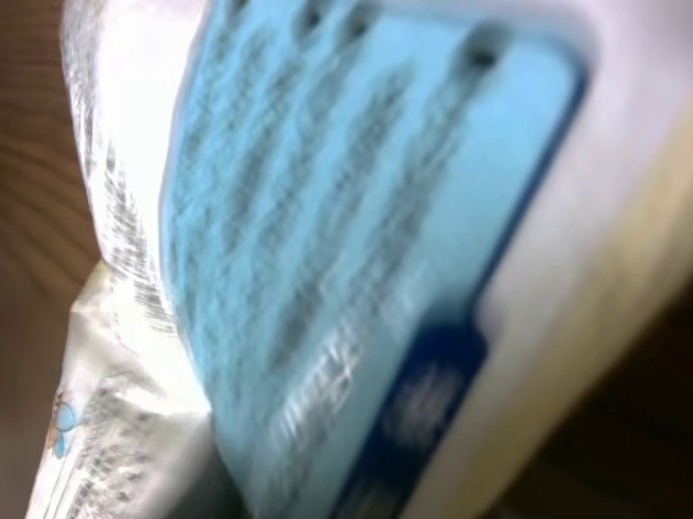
1. What is the distance between the camera and the surface at (x=2, y=372) (cm)? No need to be exact. Format: JSON
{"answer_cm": 24}
2. Give me the direct distance from the surface at (x=488, y=451) to the surface at (x=663, y=199). Answer in cm. No need to be exact. Format: JSON
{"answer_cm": 5}
3. From where this photo was taken, how far away is the surface at (x=620, y=51) (cm)? No need to be exact. Format: JSON
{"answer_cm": 7}
4. Estimate the distance between the camera and the surface at (x=663, y=199). Answer in cm. No need to be exact. Format: JSON
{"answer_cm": 7}
5. The surface at (x=618, y=297): less than 4 centimetres from camera? Format: JSON
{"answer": false}
6. What's the range from the camera to the surface at (x=488, y=451) (cm)? No need to be exact. Format: JSON
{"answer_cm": 9}
7. Depth reading at the surface at (x=539, y=234) (cm)? No need to be exact. Format: JSON
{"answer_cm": 8}
